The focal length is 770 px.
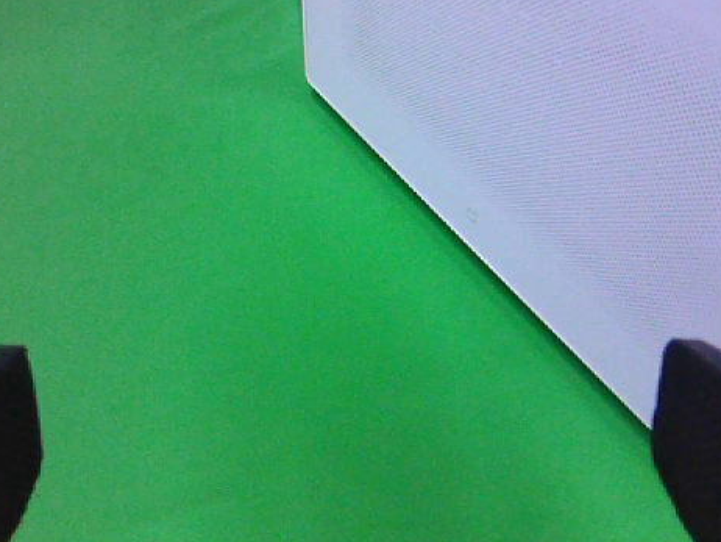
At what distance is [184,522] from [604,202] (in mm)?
231

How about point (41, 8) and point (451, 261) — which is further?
point (41, 8)

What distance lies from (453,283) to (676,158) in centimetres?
17.5

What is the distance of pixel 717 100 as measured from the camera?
24.6 centimetres

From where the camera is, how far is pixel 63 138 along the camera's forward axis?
1.639ft

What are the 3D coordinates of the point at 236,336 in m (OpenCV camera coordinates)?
(-0.066, 0.034, 0.413)

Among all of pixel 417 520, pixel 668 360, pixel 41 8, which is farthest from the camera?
pixel 41 8

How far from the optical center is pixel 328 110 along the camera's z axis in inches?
20.12

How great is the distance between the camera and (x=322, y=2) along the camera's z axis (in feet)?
1.436

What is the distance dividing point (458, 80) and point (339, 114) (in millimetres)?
147

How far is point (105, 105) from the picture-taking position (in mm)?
518

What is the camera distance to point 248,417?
15.22 inches

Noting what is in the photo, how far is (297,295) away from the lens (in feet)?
1.401

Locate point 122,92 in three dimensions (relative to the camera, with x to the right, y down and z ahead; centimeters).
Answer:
(-16.5, -12.3, 52.5)

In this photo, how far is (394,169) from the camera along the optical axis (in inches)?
18.29

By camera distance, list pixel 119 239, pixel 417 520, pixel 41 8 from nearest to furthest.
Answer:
1. pixel 417 520
2. pixel 119 239
3. pixel 41 8

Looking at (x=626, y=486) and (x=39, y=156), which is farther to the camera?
(x=39, y=156)

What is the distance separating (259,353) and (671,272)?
206 millimetres

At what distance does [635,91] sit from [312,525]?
9.04 inches

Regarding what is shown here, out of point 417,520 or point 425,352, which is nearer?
point 417,520

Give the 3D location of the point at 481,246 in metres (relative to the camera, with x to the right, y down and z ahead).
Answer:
(0.066, -0.014, 0.422)

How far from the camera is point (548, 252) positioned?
369mm

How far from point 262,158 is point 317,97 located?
0.217ft
